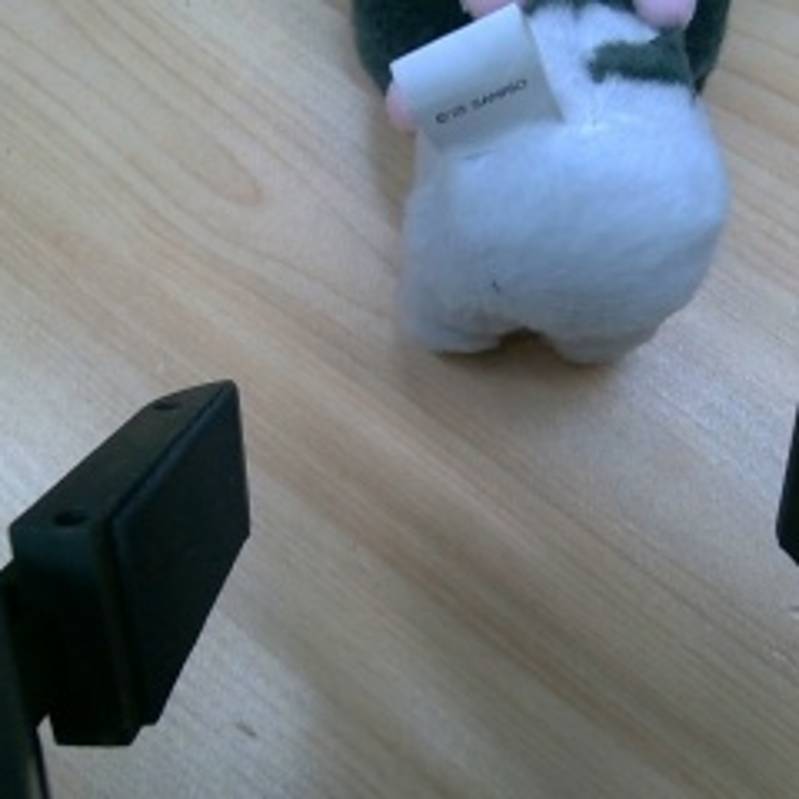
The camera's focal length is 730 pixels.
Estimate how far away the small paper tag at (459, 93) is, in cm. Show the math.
Physical span ≈ 1.8 cm
Opposite edges: (410, 114), (539, 61)
Apparent span = √((539 − 410)² + (114 − 61)²) = 139 px
Depth = focal length × physical span ÷ apparent span = 730 × 1.8 ÷ 139 = 9.5 cm
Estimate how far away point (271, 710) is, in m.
0.13
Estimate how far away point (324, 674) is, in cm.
13.0
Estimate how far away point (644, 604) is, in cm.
13.4
